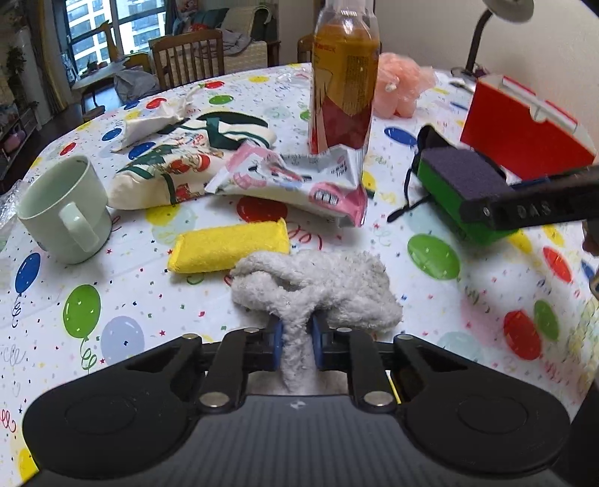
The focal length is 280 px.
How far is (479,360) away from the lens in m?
0.15

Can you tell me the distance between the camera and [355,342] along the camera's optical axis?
0.09m

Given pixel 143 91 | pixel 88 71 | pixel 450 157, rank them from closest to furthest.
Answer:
1. pixel 450 157
2. pixel 143 91
3. pixel 88 71

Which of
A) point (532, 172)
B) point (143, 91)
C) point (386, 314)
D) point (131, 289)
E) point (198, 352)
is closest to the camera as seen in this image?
point (198, 352)

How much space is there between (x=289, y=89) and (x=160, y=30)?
453.2cm

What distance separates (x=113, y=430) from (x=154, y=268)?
18.0 cm

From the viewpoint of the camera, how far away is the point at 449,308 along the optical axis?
0.18 m

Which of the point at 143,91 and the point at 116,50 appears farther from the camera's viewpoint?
the point at 116,50

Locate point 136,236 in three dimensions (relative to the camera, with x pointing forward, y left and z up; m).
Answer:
(0.223, 0.145, 0.011)

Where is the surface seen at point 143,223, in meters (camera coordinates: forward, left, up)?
(0.233, 0.143, 0.023)

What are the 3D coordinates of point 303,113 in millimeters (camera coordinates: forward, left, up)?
(378, -10, 198)

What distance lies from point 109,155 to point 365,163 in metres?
0.35

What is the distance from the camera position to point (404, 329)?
0.562 ft

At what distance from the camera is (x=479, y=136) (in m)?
0.32

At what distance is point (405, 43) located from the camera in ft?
2.87

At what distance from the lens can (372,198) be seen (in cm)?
25.5

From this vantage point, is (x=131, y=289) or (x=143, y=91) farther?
(x=143, y=91)

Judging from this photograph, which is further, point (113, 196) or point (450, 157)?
point (450, 157)

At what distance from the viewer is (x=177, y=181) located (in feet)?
0.78

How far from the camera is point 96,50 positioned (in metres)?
2.62

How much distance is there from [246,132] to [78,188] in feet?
0.62

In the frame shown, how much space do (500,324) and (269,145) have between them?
282 mm

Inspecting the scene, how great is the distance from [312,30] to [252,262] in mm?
2302
